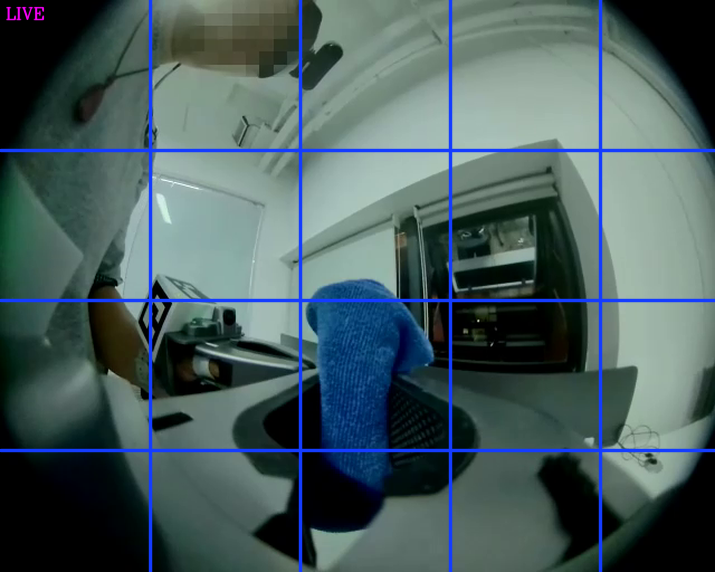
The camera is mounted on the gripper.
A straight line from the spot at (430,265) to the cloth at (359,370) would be 893 mm long.
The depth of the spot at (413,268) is 871 mm.
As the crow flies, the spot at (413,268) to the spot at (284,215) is 1499 mm.
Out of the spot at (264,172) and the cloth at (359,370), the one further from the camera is the spot at (264,172).
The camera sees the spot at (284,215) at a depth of 1646 mm.
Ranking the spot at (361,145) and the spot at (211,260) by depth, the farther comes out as the spot at (211,260).
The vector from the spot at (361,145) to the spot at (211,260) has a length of 1499 mm.
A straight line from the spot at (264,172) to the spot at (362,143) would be 1206 mm long.
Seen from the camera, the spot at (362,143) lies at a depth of 984 mm.
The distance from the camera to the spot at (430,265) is 866 mm.
